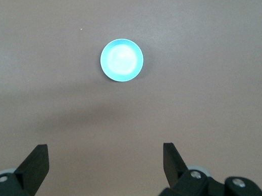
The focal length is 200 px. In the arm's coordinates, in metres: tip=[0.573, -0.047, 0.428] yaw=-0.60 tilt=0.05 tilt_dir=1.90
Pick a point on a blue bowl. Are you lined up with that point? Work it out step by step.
Blue bowl: at (121, 60)
Spot straight below the gripper: (119, 83)
Error right in the image ≈ 0.007 m
Error up in the image ≈ 0.068 m
Image right, in the arm's axes = (cos(yaw), sin(yaw)) = (cos(-0.60), sin(-0.60)) = (0.825, -0.565)
Image up, in the arm's axes = (-sin(yaw), cos(yaw)) = (0.565, 0.825)
Move = error right × image right + error up × image up = 0.007 × (0.825, -0.565) + 0.068 × (0.565, 0.825) = (0.044, 0.052) m
Goal = tip + move = (0.573, -0.047) + (0.044, 0.052) = (0.617, 0.005) m
Distance to move = √(0.044² + 0.052²) = 0.068 m
Lined up (within 0.02 m)? 0.068 ≥ 0.02, so no
